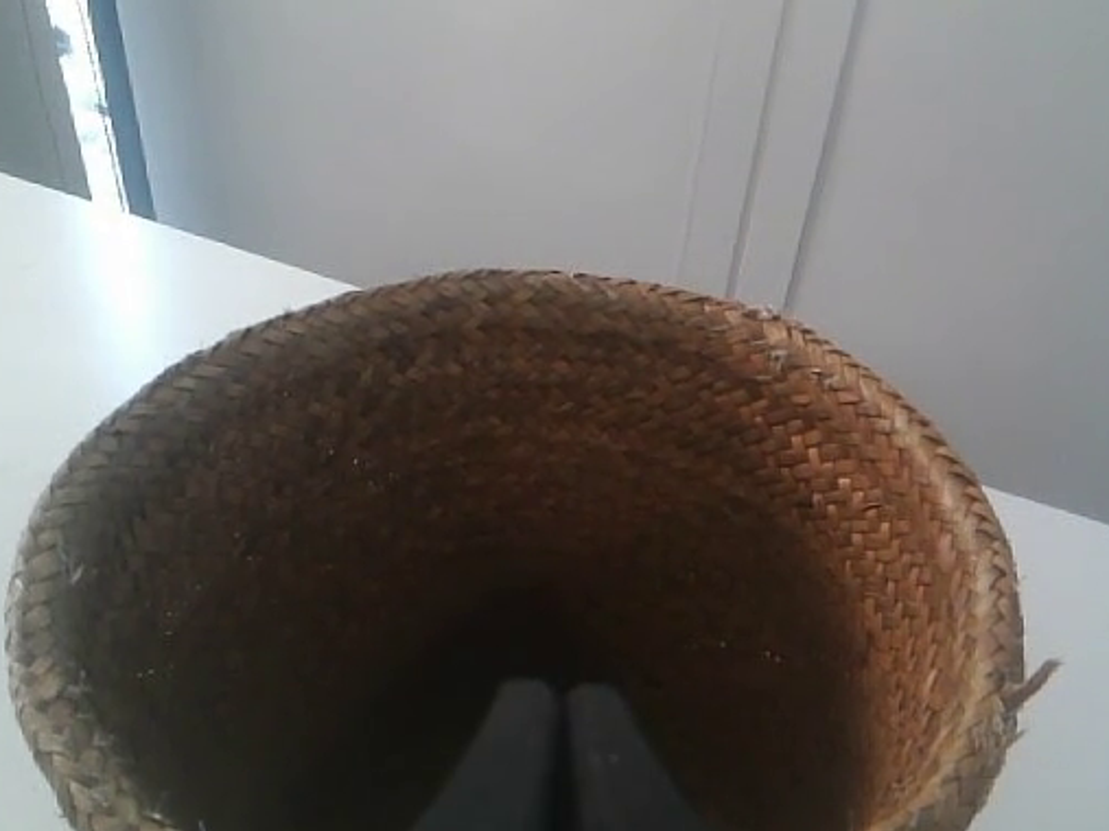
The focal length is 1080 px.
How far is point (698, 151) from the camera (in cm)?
125.1
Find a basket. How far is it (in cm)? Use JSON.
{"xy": [825, 501], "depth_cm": 36.8}
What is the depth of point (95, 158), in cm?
150.0
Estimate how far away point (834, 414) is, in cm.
35.6
